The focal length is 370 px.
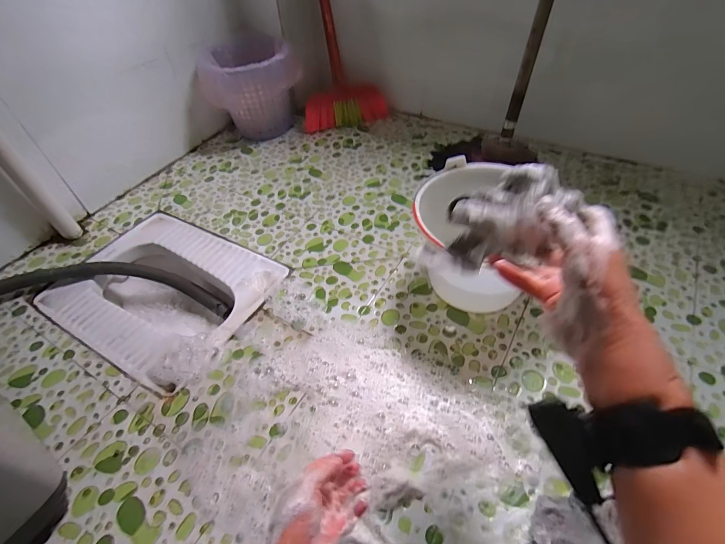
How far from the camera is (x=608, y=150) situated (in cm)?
126.9

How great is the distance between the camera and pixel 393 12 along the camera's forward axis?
3.973 ft

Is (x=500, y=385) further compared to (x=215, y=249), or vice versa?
(x=215, y=249)

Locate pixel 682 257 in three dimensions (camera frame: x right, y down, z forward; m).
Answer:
(0.737, -0.034, 0.851)

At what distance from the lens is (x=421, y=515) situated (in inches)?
21.86

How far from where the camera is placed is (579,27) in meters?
1.15

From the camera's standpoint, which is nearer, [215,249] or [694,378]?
[694,378]

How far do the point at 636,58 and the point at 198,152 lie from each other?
1.44 metres

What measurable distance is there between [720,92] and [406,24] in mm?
950

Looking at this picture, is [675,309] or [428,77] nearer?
[675,309]

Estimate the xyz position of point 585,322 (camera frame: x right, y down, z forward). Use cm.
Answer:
(16.7, 3.8, 27.6)

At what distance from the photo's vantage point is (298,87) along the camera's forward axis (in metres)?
1.38

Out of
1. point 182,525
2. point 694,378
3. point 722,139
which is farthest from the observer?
point 722,139

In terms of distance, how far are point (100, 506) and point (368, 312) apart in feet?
1.83

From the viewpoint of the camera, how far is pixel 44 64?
0.94m

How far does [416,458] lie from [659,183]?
100.4 centimetres

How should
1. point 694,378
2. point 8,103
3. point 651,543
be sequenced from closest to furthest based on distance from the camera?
1. point 651,543
2. point 694,378
3. point 8,103

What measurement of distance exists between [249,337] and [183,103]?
918 millimetres

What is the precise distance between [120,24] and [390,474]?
135.5 cm

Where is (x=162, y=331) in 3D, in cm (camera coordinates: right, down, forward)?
(-43.4, 13.0, 79.9)

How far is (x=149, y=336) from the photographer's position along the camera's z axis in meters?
0.80

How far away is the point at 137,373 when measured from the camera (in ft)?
2.42

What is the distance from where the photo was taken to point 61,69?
971 millimetres
